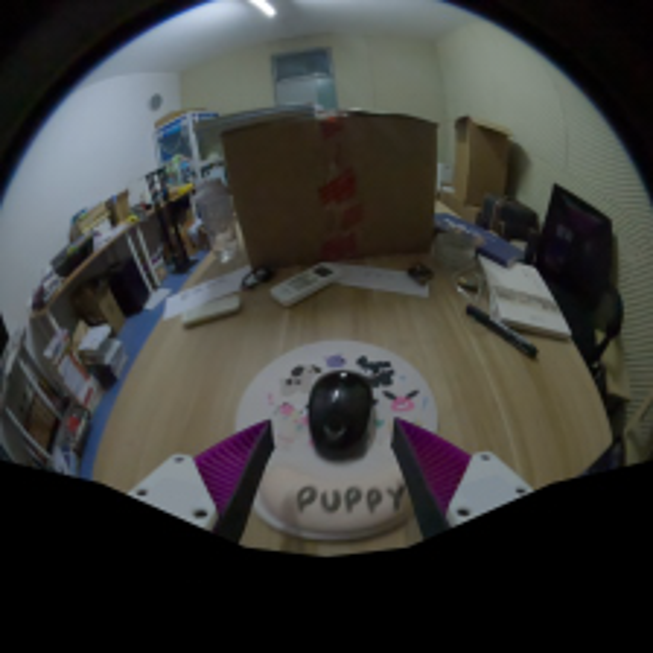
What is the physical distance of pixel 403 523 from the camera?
17.3 centimetres

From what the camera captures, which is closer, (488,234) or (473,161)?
(488,234)

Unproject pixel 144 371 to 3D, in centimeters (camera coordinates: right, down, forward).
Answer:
(-31.1, 7.8, 34.6)

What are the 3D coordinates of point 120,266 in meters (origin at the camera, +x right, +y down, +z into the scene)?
(-1.790, -0.513, 1.613)

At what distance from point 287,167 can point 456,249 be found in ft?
1.221

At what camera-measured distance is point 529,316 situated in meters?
0.340

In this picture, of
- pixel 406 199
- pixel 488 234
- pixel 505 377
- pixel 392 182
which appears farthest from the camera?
pixel 488 234

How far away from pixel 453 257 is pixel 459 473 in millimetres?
492

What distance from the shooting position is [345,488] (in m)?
0.194

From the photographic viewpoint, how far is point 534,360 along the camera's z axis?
11.44 inches

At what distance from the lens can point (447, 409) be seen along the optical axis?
0.262 metres

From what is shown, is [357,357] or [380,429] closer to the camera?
[380,429]

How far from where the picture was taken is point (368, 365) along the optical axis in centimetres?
32.1

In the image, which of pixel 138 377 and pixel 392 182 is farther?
pixel 392 182

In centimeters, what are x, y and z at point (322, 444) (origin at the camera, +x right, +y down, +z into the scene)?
(-0.5, 11.5, 23.0)

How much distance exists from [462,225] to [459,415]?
0.594 metres

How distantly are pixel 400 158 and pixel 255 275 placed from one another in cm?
38.2

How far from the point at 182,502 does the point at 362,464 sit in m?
0.199

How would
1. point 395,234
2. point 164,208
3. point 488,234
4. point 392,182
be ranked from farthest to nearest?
point 164,208 → point 488,234 → point 395,234 → point 392,182

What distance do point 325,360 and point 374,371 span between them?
2.65 inches

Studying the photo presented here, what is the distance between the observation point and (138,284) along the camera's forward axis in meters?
1.847

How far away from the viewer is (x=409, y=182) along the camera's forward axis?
439 mm

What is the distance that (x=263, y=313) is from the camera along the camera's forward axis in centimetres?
43.0
